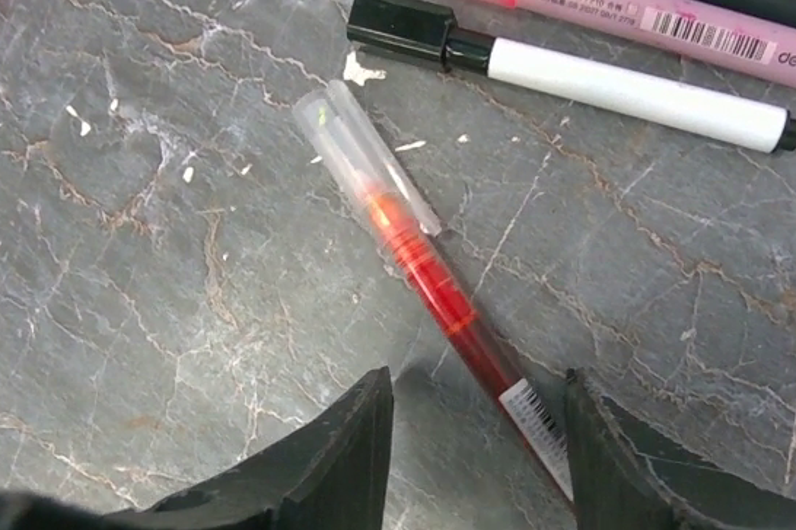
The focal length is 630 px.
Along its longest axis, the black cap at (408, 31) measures 3.3 cm.
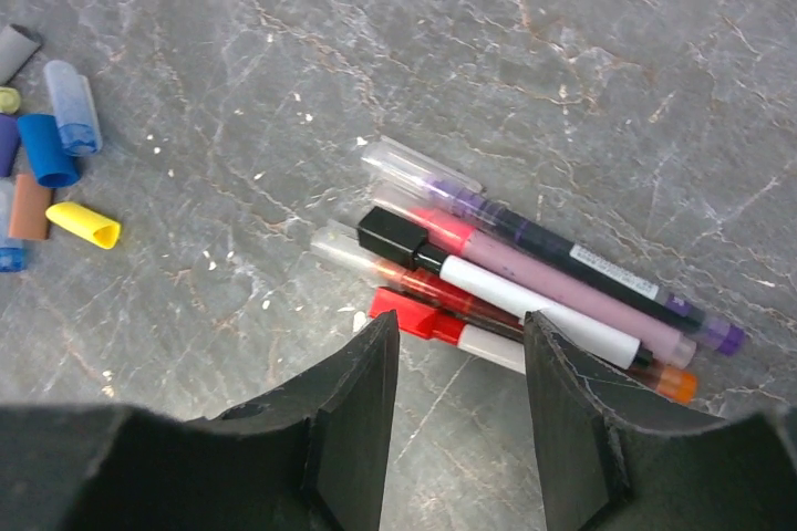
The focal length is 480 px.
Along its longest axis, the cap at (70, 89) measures 4.4 cm.
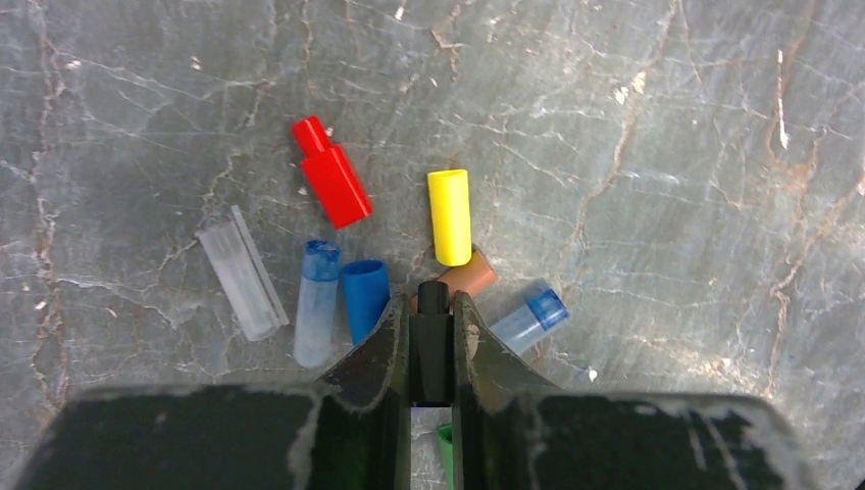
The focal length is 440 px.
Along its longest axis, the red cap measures 3.3 cm.
